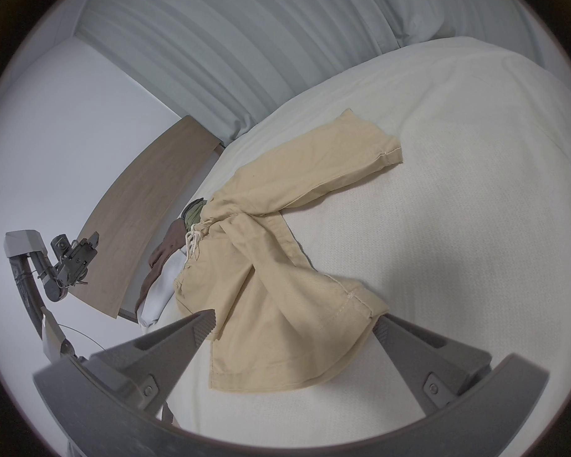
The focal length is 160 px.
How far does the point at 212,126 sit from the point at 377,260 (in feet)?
4.868

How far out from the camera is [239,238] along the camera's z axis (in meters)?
0.234

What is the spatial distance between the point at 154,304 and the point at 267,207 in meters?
0.465

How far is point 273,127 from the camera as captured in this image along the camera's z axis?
639 millimetres

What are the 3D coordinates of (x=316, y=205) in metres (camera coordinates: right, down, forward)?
(0.037, -0.027, 0.189)

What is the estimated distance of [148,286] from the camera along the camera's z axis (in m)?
0.426

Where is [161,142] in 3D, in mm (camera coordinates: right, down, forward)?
(-904, -624, 908)

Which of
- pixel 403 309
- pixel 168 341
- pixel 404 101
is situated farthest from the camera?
pixel 404 101

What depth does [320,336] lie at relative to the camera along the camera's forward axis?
0.102 metres

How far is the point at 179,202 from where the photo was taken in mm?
974

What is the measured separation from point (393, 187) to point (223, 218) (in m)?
0.286

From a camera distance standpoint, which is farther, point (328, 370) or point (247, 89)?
point (247, 89)

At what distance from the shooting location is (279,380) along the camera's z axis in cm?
10.4

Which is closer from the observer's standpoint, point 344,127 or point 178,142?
point 344,127

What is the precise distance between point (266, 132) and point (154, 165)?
824 mm

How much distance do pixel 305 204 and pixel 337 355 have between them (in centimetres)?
16.1

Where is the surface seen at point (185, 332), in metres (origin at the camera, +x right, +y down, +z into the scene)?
(-0.047, 0.048, 0.059)

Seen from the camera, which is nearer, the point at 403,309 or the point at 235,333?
the point at 403,309

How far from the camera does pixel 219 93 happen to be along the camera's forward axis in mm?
939

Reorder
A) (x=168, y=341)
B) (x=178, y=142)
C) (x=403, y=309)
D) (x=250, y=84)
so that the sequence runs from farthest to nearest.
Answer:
(x=178, y=142)
(x=250, y=84)
(x=403, y=309)
(x=168, y=341)

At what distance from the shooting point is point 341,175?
162 millimetres

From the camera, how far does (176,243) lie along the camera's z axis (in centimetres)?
46.6

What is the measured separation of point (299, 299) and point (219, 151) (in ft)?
4.862
